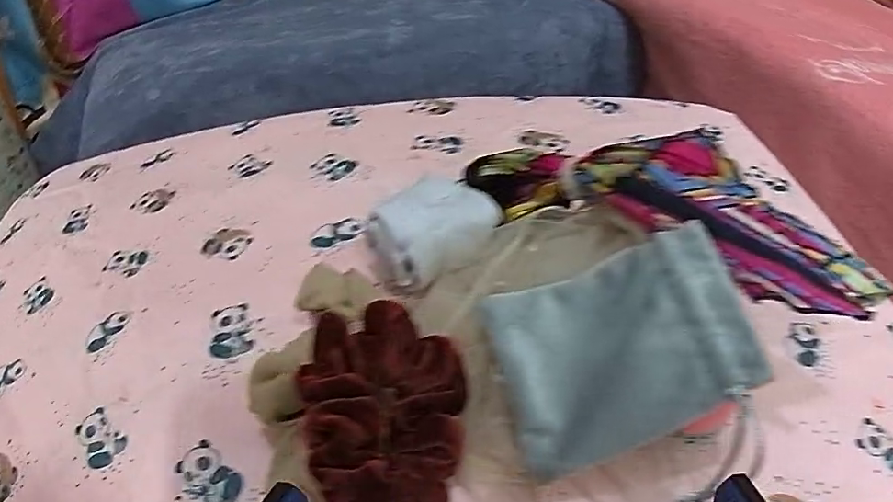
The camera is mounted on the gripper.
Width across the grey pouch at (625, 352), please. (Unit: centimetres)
9.3
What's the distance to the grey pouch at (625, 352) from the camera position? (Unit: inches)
7.9
